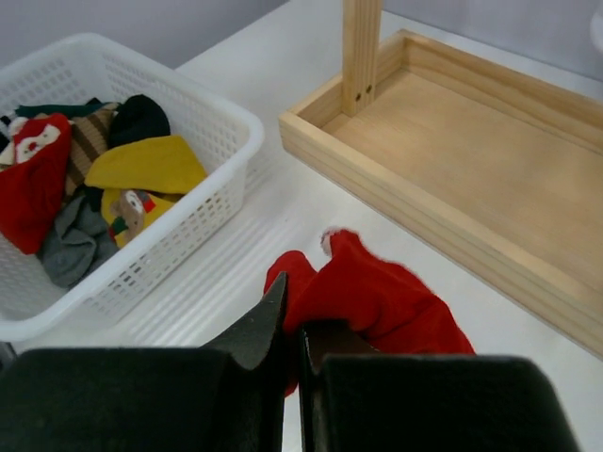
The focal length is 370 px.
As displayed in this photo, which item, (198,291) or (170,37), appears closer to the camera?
(198,291)

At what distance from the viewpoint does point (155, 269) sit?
33.7 centimetres

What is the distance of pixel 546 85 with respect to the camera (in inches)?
16.10

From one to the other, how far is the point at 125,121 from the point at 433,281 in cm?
39.7

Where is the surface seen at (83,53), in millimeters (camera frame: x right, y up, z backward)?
(-279, 225, -467)

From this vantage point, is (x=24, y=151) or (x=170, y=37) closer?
(x=24, y=151)

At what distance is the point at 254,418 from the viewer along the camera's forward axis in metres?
0.054

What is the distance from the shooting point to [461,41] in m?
0.565

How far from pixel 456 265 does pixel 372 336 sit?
0.901 ft

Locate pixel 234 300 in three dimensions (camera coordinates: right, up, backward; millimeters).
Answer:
(-64, -69, -354)

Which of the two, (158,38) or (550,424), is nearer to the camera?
(550,424)

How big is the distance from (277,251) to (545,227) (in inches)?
10.56

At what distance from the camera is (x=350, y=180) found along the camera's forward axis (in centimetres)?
39.7

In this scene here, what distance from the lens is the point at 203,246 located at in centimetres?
39.2

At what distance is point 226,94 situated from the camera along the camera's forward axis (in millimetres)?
539

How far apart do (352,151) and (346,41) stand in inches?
4.98

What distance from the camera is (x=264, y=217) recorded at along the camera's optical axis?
1.334 ft
